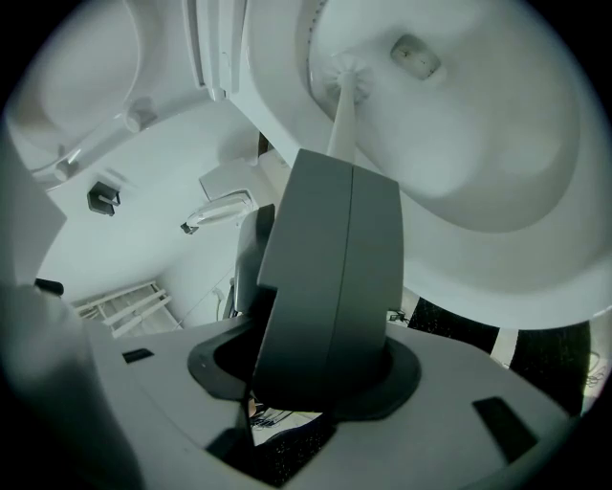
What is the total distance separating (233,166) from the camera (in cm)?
79.6

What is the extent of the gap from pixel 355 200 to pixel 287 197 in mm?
41

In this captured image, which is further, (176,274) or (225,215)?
(176,274)

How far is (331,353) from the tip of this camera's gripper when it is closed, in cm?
5.0

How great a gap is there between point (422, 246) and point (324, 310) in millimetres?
127

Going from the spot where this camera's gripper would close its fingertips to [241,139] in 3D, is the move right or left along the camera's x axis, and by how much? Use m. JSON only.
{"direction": "left", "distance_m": 0.452}

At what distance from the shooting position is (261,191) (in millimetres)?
872

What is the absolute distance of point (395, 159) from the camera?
179 millimetres

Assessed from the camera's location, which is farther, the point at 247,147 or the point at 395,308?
the point at 247,147

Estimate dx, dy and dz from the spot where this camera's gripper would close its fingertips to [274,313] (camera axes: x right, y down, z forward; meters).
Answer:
(-0.008, -0.019, -0.041)

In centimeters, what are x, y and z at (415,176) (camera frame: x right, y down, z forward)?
(17.1, -10.6, 18.3)

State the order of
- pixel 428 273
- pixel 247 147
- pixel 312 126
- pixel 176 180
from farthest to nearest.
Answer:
pixel 247 147 > pixel 176 180 > pixel 312 126 > pixel 428 273

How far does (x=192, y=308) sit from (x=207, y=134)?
10.237 ft

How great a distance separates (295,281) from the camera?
0.07 meters

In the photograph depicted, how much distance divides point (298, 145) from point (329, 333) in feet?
0.65

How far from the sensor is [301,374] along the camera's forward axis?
0.182ft

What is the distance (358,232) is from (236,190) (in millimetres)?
930

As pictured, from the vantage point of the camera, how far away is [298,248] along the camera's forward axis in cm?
7.1

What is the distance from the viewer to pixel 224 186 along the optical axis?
783 millimetres

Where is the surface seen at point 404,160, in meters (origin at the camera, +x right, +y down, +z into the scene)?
(0.152, -0.130, 0.180)

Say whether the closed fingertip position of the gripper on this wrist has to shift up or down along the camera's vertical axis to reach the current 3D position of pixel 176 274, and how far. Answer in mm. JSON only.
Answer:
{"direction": "down", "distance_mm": 513}

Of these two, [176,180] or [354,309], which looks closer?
[354,309]

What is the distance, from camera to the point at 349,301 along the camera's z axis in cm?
7.2

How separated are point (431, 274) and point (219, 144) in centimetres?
117.1

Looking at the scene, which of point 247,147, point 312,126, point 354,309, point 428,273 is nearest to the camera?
point 354,309

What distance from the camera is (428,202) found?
0.590ft

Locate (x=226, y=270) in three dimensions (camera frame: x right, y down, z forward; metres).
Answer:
(-1.484, 0.483, 2.464)
